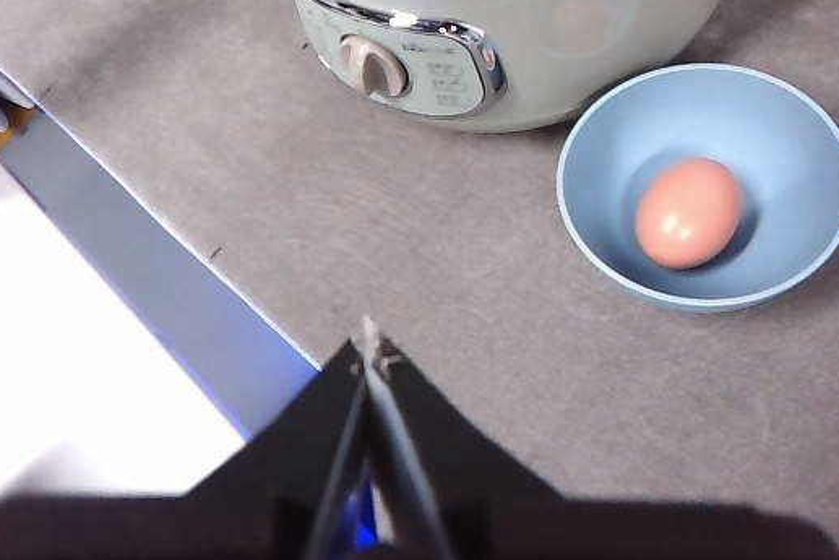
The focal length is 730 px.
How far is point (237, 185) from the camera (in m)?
0.469
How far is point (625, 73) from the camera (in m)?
0.371
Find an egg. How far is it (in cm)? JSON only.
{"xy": [688, 211], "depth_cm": 33.7}
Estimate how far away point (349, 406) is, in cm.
10.2
